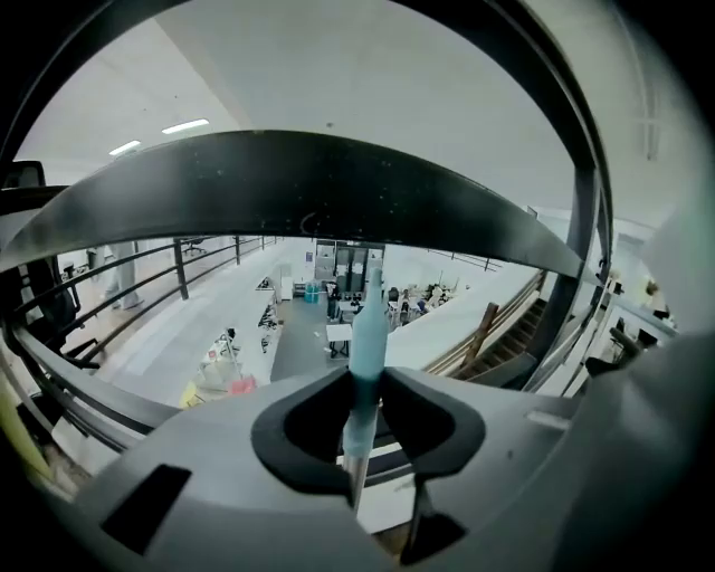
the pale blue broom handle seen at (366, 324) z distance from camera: 9 centimeters
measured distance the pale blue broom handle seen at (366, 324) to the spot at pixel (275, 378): 466 centimeters
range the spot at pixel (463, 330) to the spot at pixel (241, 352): 422 centimeters
